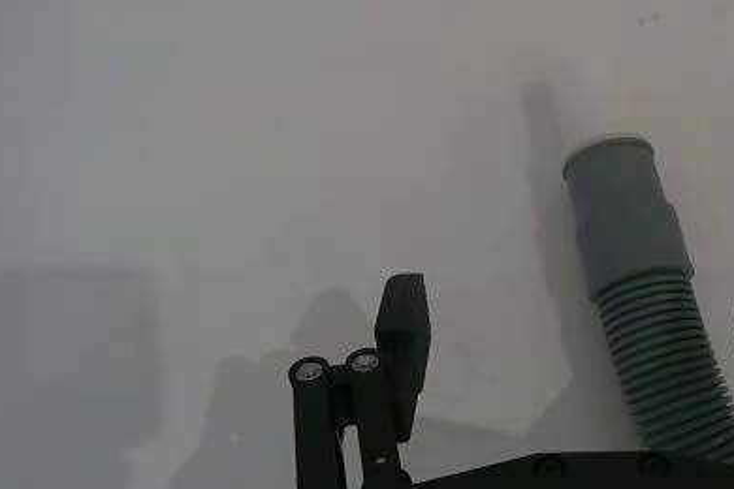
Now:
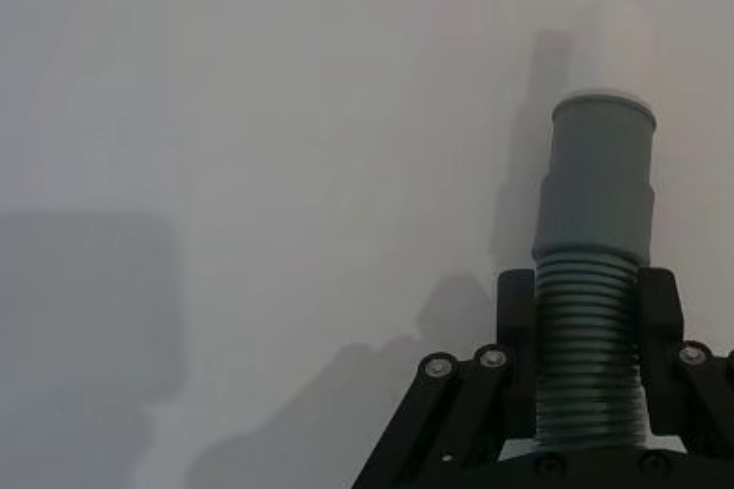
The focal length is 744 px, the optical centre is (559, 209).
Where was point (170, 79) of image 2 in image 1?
[204, 133]
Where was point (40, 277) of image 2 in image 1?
[89, 317]
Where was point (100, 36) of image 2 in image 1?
[140, 94]
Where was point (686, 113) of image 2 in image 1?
[678, 155]
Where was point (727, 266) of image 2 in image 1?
[720, 294]
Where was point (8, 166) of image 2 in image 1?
[58, 215]
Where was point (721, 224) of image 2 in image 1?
[714, 256]
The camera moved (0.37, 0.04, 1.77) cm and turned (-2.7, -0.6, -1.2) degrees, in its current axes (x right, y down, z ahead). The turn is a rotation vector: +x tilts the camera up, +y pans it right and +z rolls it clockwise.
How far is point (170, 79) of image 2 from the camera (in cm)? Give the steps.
Match in image 1: (204, 133)
Lens distortion: small
Without the rotation = (204, 133) rotated by (2.7, 0.6, 1.2) degrees = (213, 90)
Disparity in x = 213 - 170 = 43 px
Pixels from centre = 213 - 559 = -346 px
Depth = (focal length · move right - pixels from centre · move ahead) / disparity = (744 · 0.37 - (-346) · 1.77) / 43 = (275.28 - (-612.42)) / 43 = 887.7 / 43 = 20.6 cm
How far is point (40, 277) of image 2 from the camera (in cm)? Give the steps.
Match in image 1: (89, 317)
Lens distortion: small
Without the rotation = (89, 317) rotated by (2.7, 0.6, 1.2) degrees = (101, 271)
Disparity in x = 101 - 40 = 61 px
Pixels from centre = 101 - 559 = -458 px
Depth = (focal length · move right - pixels from centre · move ahead) / disparity = (744 · 0.37 - (-458) · 1.77) / 61 = (275.28 - (-810.66)) / 61 = 1085.94 / 61 = 17.8 cm
